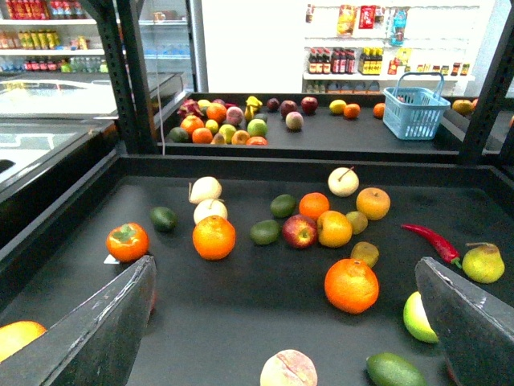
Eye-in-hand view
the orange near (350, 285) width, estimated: 4in
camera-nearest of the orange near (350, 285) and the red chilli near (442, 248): The orange
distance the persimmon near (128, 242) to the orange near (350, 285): 19in
